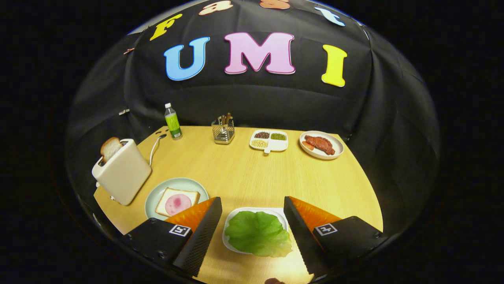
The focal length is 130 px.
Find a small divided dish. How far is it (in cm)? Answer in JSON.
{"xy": [266, 144], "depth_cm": 51.5}
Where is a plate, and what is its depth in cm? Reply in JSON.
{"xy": [317, 153], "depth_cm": 43.0}
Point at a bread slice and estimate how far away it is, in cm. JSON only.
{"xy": [177, 199], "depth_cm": 26.8}
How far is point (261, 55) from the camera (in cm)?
48.0
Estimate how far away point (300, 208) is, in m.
0.11
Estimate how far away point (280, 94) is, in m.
0.61
